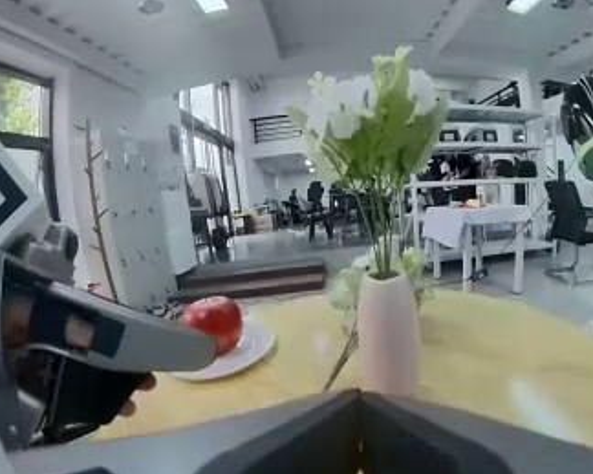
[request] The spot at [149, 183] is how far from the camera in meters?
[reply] Around 3.00 m
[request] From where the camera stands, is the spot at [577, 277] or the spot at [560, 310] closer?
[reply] The spot at [560, 310]
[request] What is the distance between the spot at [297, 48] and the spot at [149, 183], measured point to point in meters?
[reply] Around 2.33 m
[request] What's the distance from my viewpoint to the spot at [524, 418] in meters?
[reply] Around 0.16 m
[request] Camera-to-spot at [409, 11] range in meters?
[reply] Around 2.35 m
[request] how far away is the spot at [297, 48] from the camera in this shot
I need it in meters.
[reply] Around 3.15 m
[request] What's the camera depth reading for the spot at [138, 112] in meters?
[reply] Around 3.34 m
